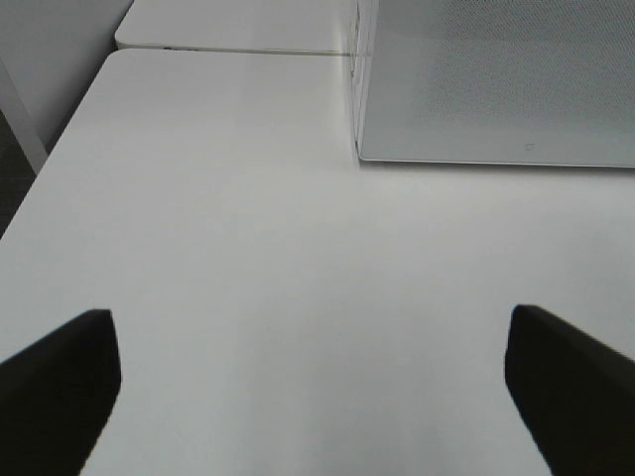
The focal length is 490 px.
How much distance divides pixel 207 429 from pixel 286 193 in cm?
18.8

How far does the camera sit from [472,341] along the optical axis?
30.5 cm

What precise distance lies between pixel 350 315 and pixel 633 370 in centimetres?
23.6

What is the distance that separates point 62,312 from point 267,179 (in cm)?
17.8

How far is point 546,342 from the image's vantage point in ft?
0.341

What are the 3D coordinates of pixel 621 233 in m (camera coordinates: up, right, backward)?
(-0.012, 0.223, -0.361)

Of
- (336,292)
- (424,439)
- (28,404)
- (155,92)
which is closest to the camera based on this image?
(28,404)

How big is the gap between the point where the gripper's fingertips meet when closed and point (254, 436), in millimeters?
176

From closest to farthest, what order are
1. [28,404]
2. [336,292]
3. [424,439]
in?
[28,404] → [424,439] → [336,292]

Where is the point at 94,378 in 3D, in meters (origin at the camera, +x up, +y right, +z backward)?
(-0.035, -0.048, -0.107)

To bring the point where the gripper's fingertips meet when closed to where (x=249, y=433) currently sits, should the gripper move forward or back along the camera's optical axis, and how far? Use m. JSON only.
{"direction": "forward", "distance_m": 0.150}

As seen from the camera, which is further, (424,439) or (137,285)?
(137,285)

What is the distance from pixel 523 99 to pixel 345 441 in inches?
10.31

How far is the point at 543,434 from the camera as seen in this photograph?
107mm

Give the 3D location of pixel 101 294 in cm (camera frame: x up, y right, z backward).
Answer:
(-5.2, -14.5, -33.4)

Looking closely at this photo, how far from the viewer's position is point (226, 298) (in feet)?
1.081

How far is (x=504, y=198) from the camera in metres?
0.384

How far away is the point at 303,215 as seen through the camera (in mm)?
379

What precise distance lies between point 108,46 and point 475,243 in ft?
1.713

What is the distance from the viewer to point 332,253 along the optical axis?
0.354 metres

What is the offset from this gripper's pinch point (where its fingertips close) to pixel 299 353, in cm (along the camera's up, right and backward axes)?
(-5.3, -1.0, -18.1)

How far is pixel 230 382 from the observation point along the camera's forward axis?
29.1cm

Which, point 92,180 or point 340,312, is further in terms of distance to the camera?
point 92,180

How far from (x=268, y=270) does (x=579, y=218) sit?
23.6 centimetres

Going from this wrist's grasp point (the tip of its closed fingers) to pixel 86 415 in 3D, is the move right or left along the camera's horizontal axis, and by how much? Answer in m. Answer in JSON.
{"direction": "left", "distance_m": 0.048}

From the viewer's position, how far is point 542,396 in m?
0.107

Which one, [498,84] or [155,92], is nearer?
[498,84]
